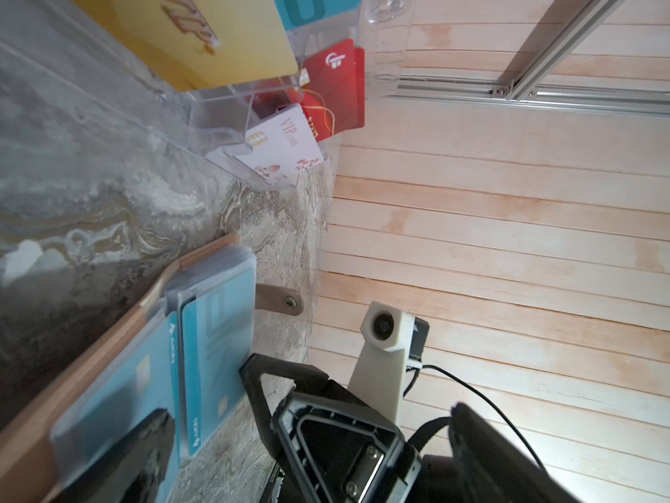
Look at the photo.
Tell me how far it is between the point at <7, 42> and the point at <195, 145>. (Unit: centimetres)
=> ~7.2 cm.
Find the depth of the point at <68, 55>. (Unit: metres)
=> ~0.076 m.
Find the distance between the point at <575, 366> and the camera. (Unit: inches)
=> ~28.6 in.
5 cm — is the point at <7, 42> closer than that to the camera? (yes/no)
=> No.
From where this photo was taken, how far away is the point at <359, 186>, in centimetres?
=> ~75.5 cm.
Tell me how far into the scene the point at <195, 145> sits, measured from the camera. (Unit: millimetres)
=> ~133 mm.
